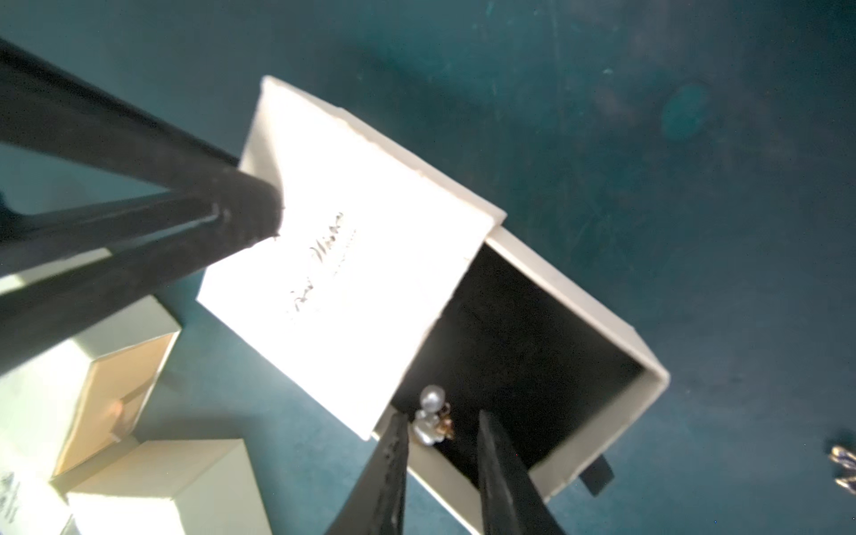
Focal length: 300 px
The pulled-out drawer located at (648, 370): does the gripper go up or down in its camera picture to point straight at it?

up

up or down, tool frame, gripper line to the cream jewelry box located at (351, 258), how far
Report lengths in millimeters.

up: 48 mm

Is the cream jewelry box located at (351, 258) beyond where the jaws end up after a 50 mm advance along their pointing direction?

no

Forward gap along the gripper's axis between gripper tips and the pearl earring located at (430, 414), in millimeters?

12 mm

please estimate depth for the pulled-out drawer located at (648, 370)
Report lengths in millimeters.

77 mm

